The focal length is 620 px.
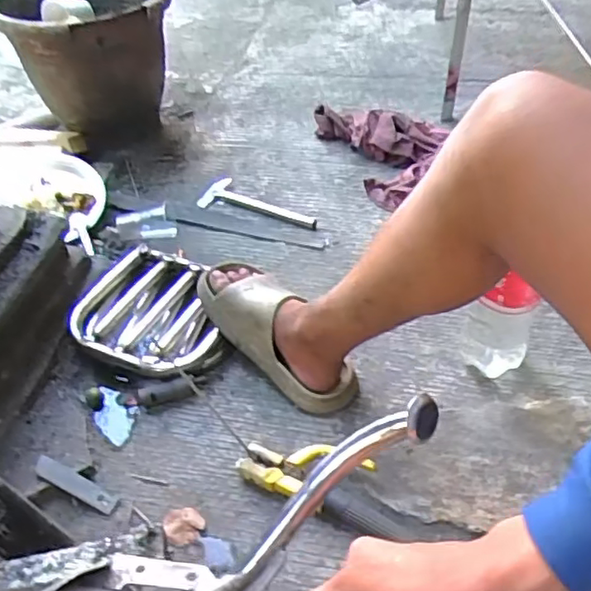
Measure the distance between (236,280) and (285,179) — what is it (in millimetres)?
419

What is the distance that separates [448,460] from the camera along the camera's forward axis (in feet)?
2.630

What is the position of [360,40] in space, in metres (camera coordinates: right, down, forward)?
(0.185, -0.715, 1.805)

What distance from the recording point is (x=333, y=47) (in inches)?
70.96

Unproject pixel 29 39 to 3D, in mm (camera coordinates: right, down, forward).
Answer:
(-502, -482, 1236)

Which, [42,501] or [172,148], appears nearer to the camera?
[42,501]

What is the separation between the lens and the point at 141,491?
0.807 meters

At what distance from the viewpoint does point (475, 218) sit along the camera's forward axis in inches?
20.36

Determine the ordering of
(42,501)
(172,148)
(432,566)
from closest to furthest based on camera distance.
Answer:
(432,566)
(42,501)
(172,148)

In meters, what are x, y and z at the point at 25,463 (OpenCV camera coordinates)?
(-0.357, 0.223, 0.826)

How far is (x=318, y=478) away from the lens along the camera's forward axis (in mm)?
425

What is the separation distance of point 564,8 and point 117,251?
4.865ft

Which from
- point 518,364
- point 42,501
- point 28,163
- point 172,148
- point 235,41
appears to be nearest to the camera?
point 42,501

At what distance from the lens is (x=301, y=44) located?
5.981ft

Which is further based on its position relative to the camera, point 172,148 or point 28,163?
point 172,148

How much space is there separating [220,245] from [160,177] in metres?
0.279

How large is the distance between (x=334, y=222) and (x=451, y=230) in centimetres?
64.6

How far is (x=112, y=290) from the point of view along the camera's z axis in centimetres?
104.1

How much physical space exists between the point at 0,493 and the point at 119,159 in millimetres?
1016

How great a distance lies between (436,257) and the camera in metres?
0.582

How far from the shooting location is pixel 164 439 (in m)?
0.866

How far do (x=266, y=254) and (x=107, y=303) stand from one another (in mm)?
291

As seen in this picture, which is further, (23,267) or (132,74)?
(132,74)
